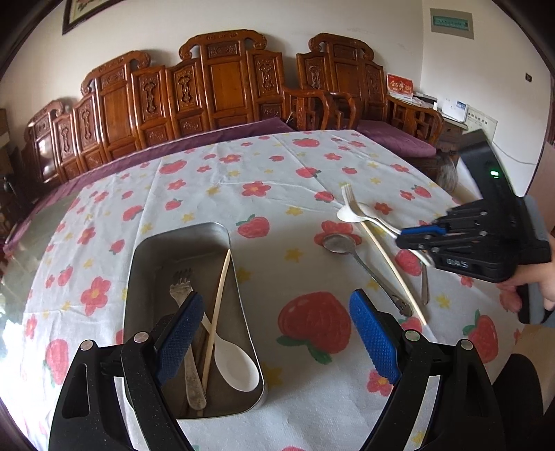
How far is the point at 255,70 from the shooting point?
977mm

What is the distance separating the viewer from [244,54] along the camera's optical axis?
90.1cm

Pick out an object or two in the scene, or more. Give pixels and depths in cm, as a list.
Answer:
- strawberry tablecloth (242,180): 42.2 cm
- white plastic spoon (236,364): 16.8 cm
- metal fork (182,288): 22.3 cm

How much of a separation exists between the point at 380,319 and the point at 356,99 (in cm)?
90.7

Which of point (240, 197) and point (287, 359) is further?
point (240, 197)

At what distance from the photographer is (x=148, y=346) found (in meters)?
0.065

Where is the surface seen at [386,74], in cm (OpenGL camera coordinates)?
(85.1, 125.6, -113.1)

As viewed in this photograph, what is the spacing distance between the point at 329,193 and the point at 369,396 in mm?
330

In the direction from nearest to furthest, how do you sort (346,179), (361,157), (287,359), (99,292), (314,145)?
(287,359) → (99,292) → (346,179) → (361,157) → (314,145)

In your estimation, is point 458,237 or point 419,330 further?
point 419,330

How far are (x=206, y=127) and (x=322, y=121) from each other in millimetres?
701

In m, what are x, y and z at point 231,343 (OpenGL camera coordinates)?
(-0.045, -0.107, -0.188)

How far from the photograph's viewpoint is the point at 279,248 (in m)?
0.290

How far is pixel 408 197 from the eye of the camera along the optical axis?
37.8cm

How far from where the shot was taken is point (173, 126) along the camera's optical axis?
3.328 ft

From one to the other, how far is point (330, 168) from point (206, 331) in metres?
0.409

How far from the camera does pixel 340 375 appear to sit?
16.8cm

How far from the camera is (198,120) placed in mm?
1047
